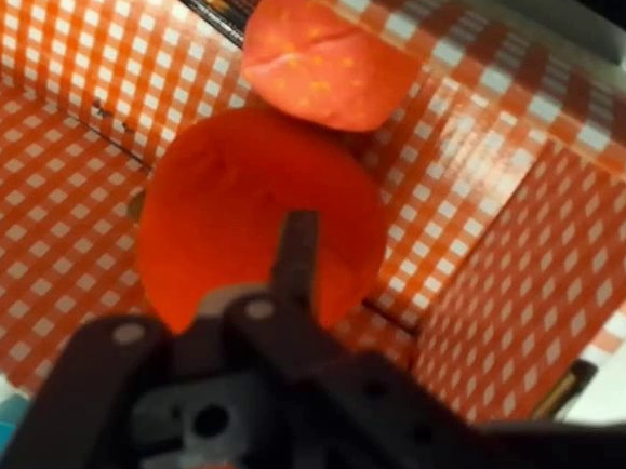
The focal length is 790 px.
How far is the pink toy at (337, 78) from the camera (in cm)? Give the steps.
Actual size ≈ 4.8 cm
Edge pixels: (247, 27), (394, 111)
Apparent size = √((394 − 247)² + (111 − 27)²) = 169 px
Depth = focal length × actual size ÷ apparent size = 790 × 4.8 ÷ 169 = 22.4 cm
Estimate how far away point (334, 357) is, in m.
0.102
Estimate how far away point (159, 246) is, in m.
0.238
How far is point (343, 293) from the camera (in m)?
0.246
